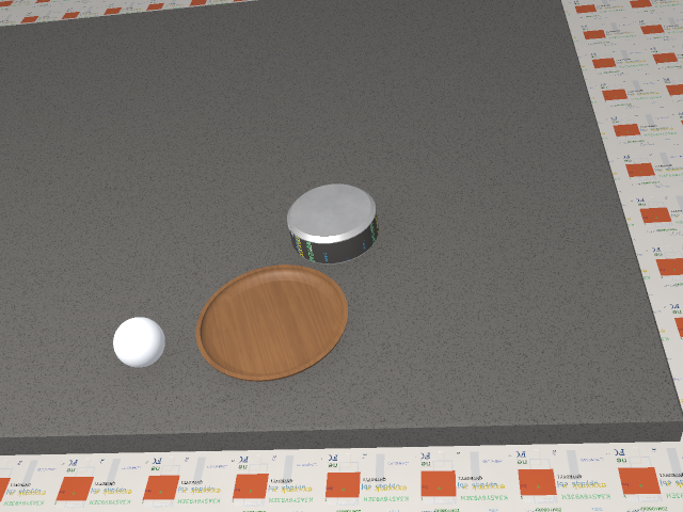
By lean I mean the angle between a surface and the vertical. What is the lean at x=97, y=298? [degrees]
90

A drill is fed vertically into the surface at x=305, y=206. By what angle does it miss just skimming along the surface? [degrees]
90

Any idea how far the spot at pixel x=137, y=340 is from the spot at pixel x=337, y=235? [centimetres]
19.9

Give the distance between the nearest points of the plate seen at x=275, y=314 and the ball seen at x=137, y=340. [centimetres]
2.6

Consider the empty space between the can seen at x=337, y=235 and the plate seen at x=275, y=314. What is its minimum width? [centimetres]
1.3

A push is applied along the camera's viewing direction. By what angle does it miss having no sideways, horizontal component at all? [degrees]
47

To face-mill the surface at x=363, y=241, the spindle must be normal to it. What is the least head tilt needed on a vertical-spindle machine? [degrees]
90

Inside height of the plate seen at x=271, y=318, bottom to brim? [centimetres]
0.8

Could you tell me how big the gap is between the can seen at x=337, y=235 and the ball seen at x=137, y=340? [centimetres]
14.9

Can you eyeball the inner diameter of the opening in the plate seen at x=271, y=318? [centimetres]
12.7

